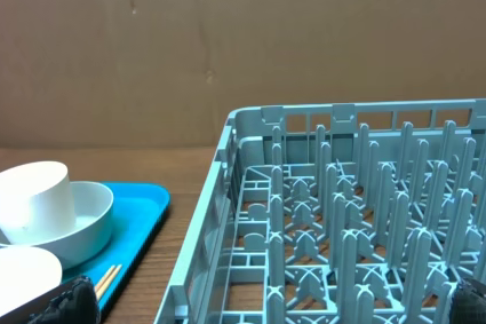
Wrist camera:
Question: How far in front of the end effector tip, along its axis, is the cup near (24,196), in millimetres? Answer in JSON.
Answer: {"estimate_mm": 223}

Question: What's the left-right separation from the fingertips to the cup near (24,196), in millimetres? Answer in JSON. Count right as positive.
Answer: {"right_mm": -231}

